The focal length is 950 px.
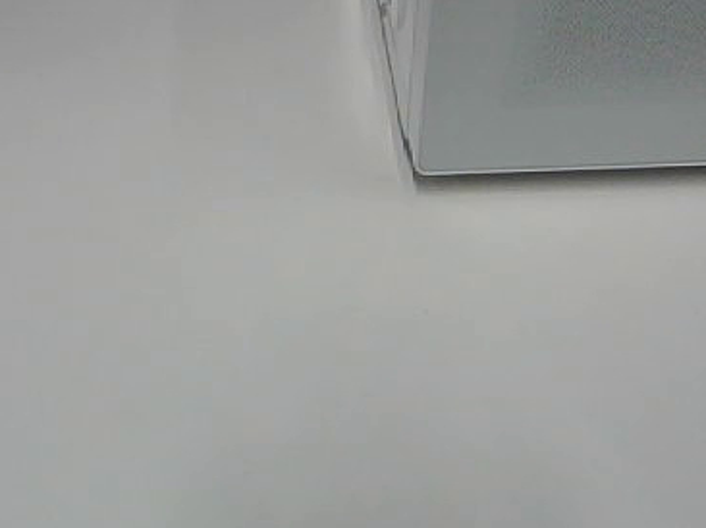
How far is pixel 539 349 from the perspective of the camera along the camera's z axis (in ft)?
1.474

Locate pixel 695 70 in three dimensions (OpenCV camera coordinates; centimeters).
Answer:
(17.1, -9.7, 47.7)

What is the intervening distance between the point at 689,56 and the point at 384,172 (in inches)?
6.72

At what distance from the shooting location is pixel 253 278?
18.91 inches

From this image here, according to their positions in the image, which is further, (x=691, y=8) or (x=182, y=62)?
(x=182, y=62)

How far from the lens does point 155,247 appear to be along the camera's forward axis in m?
0.496

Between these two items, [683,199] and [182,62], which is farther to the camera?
[182,62]

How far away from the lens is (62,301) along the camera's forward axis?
0.468 meters

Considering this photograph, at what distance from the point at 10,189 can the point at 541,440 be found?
0.316m

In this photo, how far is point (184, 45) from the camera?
24.79 inches

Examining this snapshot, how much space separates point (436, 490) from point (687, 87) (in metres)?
0.245

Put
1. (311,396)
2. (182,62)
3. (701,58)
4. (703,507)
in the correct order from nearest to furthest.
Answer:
1. (703,507)
2. (311,396)
3. (701,58)
4. (182,62)

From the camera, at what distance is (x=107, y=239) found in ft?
1.639

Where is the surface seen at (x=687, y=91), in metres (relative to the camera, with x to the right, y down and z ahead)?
(0.170, -0.088, 0.486)

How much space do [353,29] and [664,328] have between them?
30.5cm

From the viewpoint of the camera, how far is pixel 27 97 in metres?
0.588

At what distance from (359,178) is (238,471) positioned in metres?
0.201

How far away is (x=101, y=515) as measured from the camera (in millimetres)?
383

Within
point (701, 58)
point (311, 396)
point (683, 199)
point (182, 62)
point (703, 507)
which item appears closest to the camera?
point (703, 507)

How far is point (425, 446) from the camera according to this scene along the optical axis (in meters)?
0.409

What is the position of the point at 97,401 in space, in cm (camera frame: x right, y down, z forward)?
(-11.3, 6.1, 42.4)

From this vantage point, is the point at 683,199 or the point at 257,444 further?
the point at 683,199

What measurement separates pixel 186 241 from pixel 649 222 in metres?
0.246
